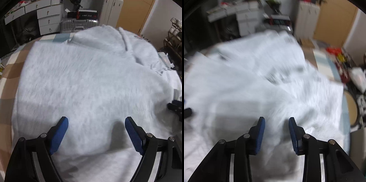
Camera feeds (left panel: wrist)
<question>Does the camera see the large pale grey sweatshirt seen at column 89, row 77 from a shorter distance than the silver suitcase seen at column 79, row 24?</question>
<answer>yes</answer>
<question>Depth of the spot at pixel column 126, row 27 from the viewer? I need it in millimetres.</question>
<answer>1385 mm</answer>
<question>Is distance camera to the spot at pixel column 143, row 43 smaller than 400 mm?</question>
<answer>yes</answer>
